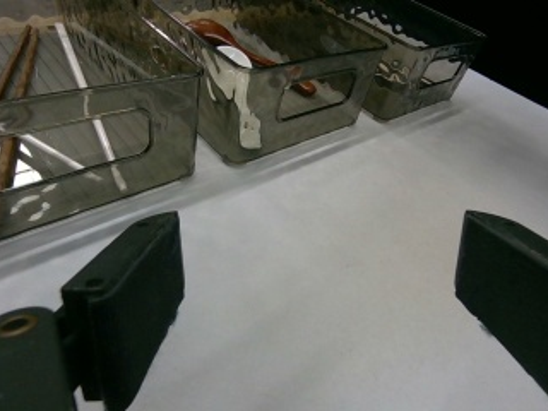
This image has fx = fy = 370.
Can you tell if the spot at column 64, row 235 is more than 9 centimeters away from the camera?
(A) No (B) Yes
(B)
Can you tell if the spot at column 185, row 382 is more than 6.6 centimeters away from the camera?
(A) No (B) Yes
(B)
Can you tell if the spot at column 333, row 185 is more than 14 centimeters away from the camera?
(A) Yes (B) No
(A)
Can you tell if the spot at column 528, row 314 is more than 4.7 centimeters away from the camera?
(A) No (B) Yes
(B)
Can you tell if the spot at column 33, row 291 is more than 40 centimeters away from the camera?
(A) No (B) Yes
(A)
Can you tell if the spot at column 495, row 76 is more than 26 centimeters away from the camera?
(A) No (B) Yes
(B)
